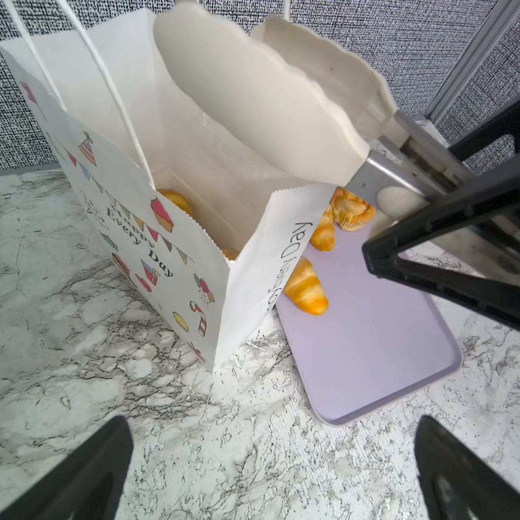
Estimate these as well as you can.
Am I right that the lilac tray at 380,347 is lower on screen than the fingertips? No.
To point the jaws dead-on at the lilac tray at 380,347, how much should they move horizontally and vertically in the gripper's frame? To center the lilac tray at 380,347 on the tool axis, the gripper moves 0.172 metres right and 0.214 metres down.
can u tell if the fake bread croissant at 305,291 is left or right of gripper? Right!
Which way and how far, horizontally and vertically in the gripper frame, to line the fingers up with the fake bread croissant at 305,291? Move the gripper 0.057 metres right and 0.134 metres down.
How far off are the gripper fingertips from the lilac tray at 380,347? I estimate 0.393 metres.
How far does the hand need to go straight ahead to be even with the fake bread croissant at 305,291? 0.303 metres forward.
